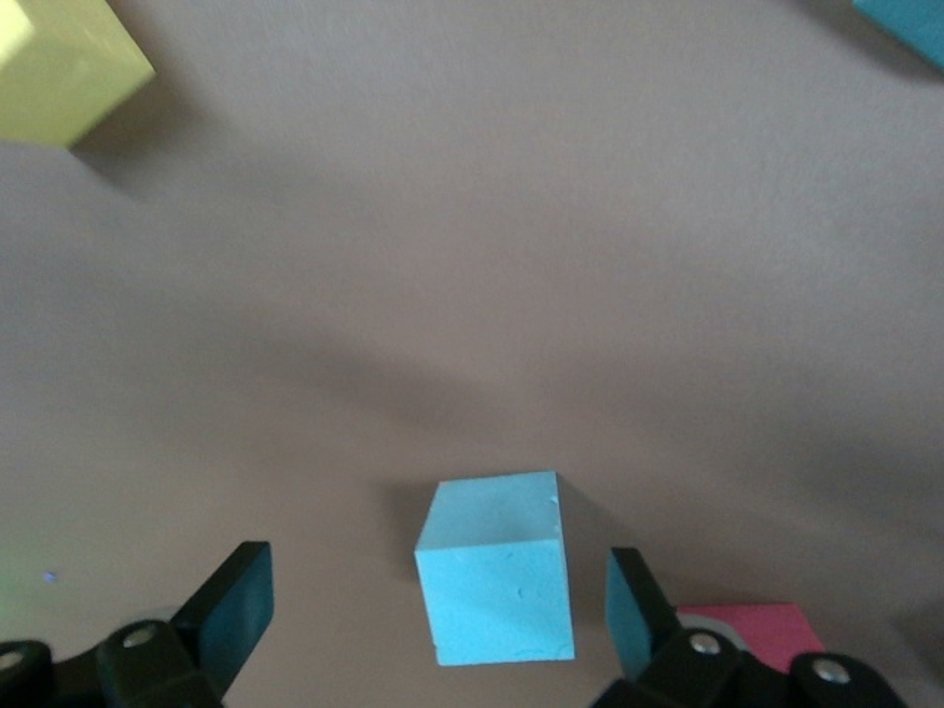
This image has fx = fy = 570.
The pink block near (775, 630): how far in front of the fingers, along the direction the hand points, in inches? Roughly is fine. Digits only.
4
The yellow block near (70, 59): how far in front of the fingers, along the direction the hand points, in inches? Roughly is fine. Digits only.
2
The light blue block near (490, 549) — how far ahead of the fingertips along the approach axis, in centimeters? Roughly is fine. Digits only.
6
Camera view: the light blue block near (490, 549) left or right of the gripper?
right
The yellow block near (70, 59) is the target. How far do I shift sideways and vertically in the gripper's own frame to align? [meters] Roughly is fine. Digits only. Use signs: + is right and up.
-0.14, 0.17
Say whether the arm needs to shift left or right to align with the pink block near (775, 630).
right
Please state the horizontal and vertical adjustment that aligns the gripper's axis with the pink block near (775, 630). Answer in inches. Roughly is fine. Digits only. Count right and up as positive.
6, -3
